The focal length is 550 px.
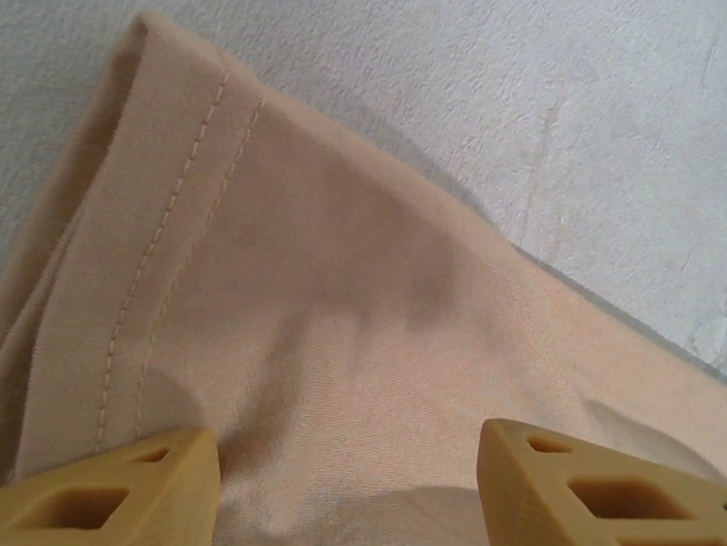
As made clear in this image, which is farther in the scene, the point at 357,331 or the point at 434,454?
the point at 434,454

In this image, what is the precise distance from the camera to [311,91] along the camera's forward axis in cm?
10.1

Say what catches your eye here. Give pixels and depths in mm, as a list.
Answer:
- cloth (317,266): 105 mm

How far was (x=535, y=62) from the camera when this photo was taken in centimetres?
13.1

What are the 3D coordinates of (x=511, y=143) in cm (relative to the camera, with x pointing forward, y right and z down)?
(13.2, 3.6, -3.1)

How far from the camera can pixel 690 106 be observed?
171 millimetres

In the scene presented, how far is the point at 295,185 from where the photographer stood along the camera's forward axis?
9.9 cm

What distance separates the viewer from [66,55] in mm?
78

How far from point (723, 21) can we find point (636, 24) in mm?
46

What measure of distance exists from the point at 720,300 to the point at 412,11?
168 mm

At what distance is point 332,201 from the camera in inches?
4.08

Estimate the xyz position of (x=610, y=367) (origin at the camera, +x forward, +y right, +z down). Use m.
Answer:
(0.174, 0.077, 0.029)

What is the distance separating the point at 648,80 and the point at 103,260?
15.3 cm

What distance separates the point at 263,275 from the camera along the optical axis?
0.099m

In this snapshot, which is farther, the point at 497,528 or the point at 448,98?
the point at 448,98

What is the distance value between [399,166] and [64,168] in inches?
2.47

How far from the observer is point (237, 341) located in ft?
0.324

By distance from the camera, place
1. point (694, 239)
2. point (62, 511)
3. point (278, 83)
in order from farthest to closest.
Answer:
point (694, 239) > point (278, 83) > point (62, 511)
